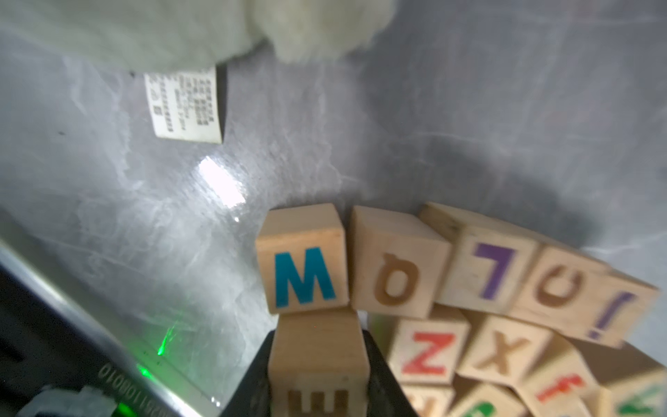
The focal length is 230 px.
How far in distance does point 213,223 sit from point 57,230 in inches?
2.53

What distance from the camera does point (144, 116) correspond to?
0.289 ft

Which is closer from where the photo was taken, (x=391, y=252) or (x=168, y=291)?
(x=391, y=252)

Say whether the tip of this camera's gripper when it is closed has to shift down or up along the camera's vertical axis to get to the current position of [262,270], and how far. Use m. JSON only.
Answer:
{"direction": "up", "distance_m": 0.032}

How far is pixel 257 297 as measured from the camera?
11.3 cm

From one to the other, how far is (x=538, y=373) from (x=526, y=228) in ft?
0.193

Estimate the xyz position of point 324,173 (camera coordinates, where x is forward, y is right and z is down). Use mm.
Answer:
(99, 1, -14)

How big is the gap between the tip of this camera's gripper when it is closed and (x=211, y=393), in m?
0.082

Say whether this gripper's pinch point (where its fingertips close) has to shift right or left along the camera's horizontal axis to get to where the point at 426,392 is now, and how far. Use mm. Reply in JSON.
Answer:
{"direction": "right", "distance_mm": 43}

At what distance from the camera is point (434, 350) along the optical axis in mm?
91

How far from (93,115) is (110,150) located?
0.013 metres

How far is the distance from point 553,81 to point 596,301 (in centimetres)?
8.3

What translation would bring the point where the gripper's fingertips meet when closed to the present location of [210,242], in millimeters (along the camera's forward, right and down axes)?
(9, -50, -37)

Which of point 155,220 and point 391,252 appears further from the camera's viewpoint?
point 155,220

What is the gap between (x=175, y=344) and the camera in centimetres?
11.8

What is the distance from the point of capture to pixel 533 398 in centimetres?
10.3

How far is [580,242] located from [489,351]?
0.076 m

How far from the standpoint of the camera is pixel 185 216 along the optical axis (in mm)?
100

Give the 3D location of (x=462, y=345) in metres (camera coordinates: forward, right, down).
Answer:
(0.096, 0.058, 0.052)

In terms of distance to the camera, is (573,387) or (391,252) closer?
(391,252)

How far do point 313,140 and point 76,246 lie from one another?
0.110 m

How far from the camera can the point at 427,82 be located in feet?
0.299

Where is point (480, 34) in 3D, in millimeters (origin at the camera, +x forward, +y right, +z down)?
(88, 60, -62)

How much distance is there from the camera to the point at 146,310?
0.364 feet

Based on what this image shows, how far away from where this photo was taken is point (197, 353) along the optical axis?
0.393 feet
